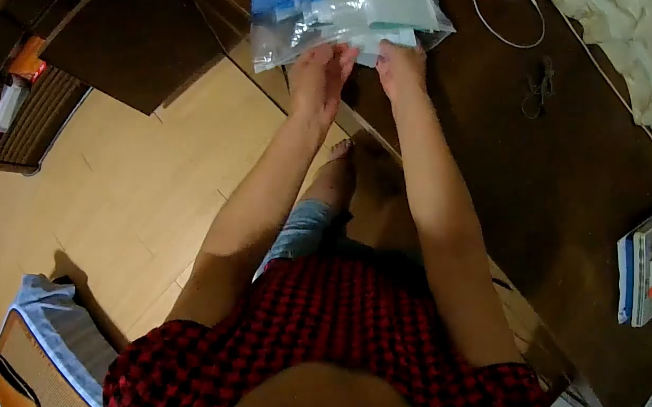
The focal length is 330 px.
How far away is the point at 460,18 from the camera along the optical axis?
0.457 metres

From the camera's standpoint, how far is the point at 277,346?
25.6 centimetres

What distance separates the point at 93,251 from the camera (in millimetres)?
1191

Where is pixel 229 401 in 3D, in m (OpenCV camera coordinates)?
(-0.067, 0.139, 0.191)

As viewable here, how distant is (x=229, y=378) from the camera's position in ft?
0.686

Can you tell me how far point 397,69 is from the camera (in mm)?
397

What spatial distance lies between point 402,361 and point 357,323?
7.7cm

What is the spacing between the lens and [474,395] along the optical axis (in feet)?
0.662

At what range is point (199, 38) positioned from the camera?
0.893m

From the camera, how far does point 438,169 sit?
1.220 ft

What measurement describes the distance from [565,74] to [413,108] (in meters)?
0.523

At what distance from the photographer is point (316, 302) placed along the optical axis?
1.083ft

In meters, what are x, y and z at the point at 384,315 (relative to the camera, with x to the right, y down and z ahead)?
(0.057, 0.111, 0.309)

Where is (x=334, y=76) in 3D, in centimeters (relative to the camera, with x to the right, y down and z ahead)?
(1.1, -16.6, 40.5)

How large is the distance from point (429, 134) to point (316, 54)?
0.176 metres
